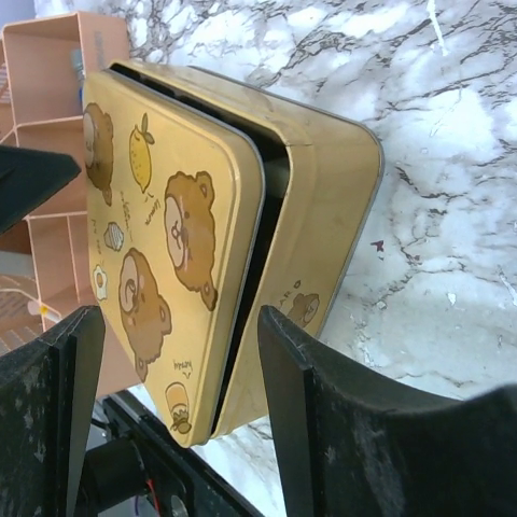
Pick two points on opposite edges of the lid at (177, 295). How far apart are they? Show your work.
Real span: about 18.6 cm
Edge pixels: (172, 100), (182, 444)
Span in pixels = sqrt((182 - 172)^2 + (444 - 100)^2) = 344 px
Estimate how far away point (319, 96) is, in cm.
21.1
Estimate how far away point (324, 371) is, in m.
0.09
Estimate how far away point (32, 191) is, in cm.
24.0
